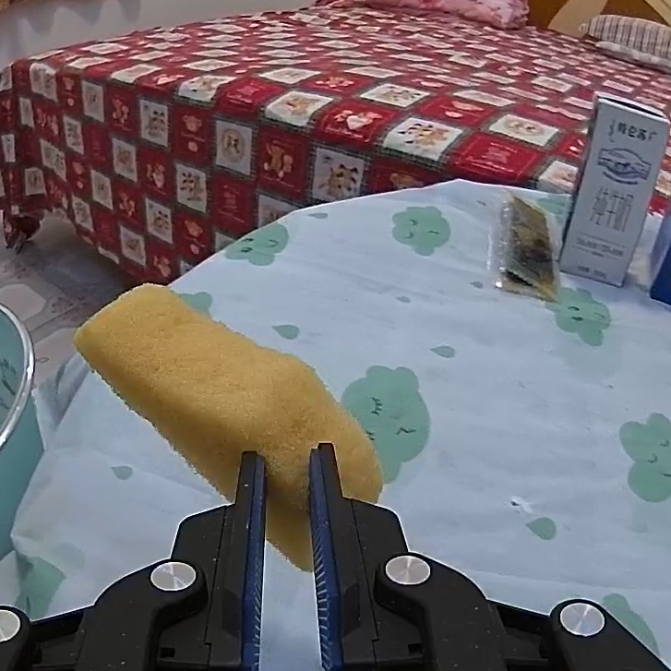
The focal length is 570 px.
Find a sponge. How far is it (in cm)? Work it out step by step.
Location: (222, 392)
Edges: (184, 459), (287, 353)
Size in the image = sqrt((287 - 184)**2 + (459 - 353)**2) = 148 px
Real size ~ 3.6 cm
Distance = focal length * real size / size in the image = 570 * 3.6 / 148 = 13.9 cm
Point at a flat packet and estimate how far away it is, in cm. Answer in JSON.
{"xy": [527, 249], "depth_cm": 36.9}
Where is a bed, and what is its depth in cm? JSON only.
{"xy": [333, 97], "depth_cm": 75.3}
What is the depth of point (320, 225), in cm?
40.2
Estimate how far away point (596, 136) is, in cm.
32.4
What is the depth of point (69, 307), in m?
1.381
